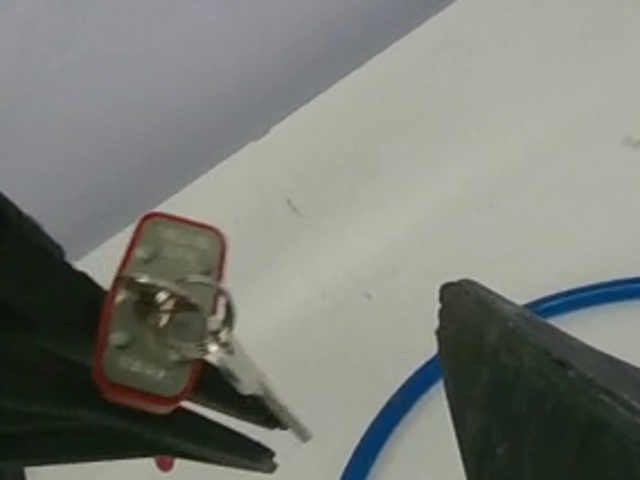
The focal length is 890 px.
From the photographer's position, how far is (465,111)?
2.383 ft

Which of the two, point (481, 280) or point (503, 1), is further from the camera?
point (503, 1)

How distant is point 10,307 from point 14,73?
664mm

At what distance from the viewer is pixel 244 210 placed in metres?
0.76

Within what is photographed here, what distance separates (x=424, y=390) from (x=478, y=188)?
17.4 cm

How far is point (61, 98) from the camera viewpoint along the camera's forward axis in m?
0.81

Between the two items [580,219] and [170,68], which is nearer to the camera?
[580,219]

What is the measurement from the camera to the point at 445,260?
2.050 ft

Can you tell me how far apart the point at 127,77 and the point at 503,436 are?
75.8 centimetres

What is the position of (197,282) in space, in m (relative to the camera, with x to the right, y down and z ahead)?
(-0.026, 0.009, 0.186)

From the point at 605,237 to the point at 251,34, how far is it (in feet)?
1.37

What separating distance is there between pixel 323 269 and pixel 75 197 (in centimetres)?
32.6

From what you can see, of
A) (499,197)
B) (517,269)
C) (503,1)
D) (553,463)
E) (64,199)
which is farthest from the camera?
(64,199)

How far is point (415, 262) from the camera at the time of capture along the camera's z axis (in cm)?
63.5

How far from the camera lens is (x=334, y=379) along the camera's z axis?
23.39 inches

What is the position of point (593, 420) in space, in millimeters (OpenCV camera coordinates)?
(28, 18, 95)

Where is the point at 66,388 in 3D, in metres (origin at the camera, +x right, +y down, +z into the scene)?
(-0.054, 0.032, 0.184)

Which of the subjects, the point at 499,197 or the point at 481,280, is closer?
the point at 481,280

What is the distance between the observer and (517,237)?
0.61 metres

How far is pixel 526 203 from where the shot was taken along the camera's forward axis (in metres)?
0.63

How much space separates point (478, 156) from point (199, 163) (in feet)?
1.09

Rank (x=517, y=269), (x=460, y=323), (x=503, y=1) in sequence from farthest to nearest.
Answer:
(x=503, y=1) → (x=517, y=269) → (x=460, y=323)

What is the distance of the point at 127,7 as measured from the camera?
79.2cm
